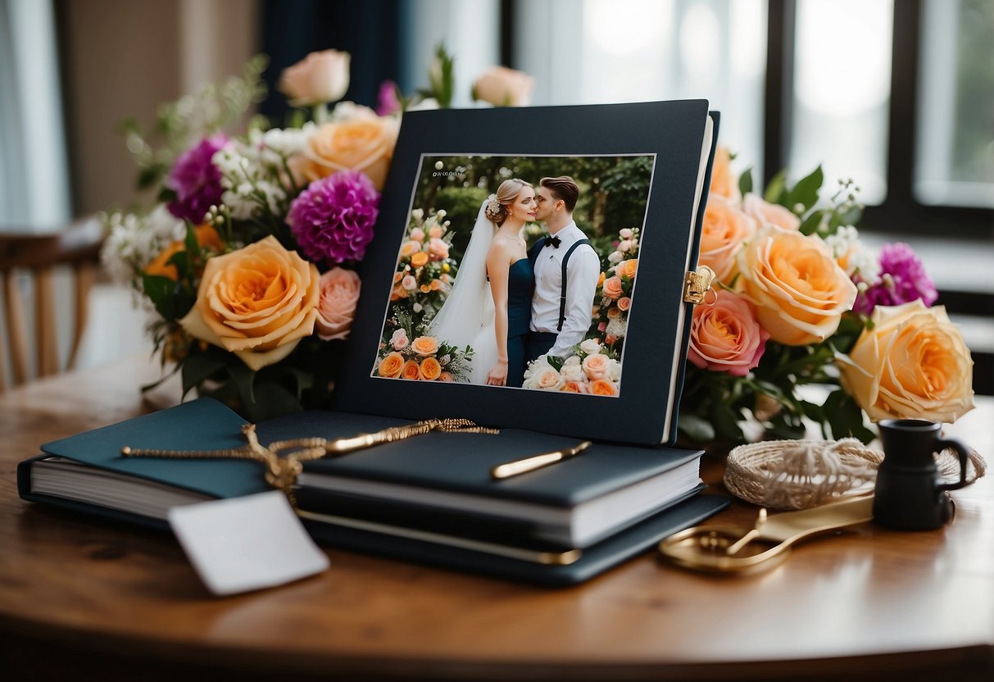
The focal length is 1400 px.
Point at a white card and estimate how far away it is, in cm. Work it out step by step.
Location: (247, 542)
Edges: (173, 530), (326, 556)
Size in the image = √((326 − 173)² + (556 − 530)²) = 155 px
Real size ≈ 8.2 cm
Depth = focal length × real size / size in the image = 1400 × 8.2 / 155 = 74.1 cm
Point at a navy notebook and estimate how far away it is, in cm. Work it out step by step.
Location: (217, 478)
Edges: (23, 463), (719, 508)
Size in the image = √((719 − 23)² + (508 − 463)²) = 697 px
Real size ≈ 40.3 cm
Depth = focal length × real size / size in the image = 1400 × 40.3 / 697 = 80.9 cm
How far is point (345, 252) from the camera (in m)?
0.981
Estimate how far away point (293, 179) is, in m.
1.070
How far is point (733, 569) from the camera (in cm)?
75.4
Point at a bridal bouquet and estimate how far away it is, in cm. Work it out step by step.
Location: (272, 232)
Edges: (150, 387), (439, 47)
Size in the image = √((439 − 150)² + (387 − 47)²) = 446 px
Real size ≈ 33.3 cm
Depth = focal length × real size / size in the image = 1400 × 33.3 / 446 = 104.5 cm
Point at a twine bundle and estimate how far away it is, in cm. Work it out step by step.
Location: (816, 470)
Edges: (724, 476), (985, 464)
Size in the image = √((985 − 724)² + (476 − 464)²) = 261 px
Real size ≈ 15.9 cm
Depth = focal length × real size / size in the image = 1400 × 15.9 / 261 = 85.3 cm
